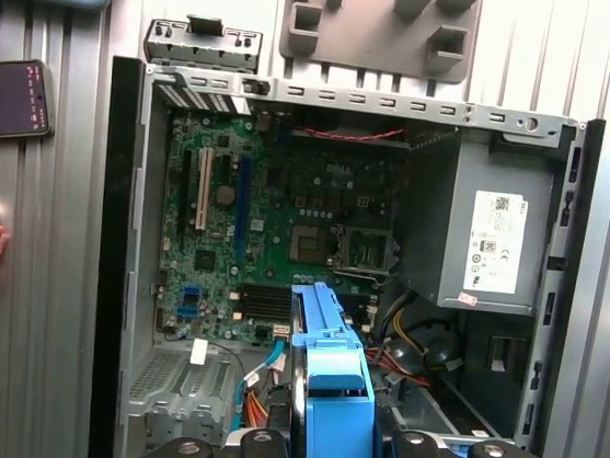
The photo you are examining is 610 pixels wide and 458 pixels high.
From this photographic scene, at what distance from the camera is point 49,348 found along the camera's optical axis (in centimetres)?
48.1

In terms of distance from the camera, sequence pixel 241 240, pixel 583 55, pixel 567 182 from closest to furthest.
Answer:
pixel 567 182, pixel 241 240, pixel 583 55

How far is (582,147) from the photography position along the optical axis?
1.083 feet

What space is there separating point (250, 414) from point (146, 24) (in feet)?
1.400

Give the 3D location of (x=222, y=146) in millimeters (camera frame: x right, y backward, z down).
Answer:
(-87, -458, -87)

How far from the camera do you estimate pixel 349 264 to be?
0.473 metres

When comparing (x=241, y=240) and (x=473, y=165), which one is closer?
(x=473, y=165)

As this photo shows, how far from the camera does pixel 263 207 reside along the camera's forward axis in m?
0.468

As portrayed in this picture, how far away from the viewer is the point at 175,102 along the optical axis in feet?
1.388

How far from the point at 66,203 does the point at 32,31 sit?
0.184 m

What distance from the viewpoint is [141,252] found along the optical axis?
40.2cm

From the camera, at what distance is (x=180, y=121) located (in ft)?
1.494

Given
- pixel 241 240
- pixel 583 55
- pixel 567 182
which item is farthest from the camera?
pixel 583 55

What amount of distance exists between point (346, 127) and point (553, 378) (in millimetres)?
255

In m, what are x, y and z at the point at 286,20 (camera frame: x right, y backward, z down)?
(-0.020, -0.462, -0.219)

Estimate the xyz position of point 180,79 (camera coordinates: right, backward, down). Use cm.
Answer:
(-8.8, -30.8, -10.6)

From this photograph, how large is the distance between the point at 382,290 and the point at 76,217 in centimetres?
35.2

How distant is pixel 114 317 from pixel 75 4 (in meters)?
0.324

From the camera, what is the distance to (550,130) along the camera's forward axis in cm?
32.3

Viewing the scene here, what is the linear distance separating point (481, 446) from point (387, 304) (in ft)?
1.282

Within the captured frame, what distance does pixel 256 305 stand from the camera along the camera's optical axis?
469mm

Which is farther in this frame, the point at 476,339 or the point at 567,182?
the point at 476,339

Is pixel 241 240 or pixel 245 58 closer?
pixel 245 58
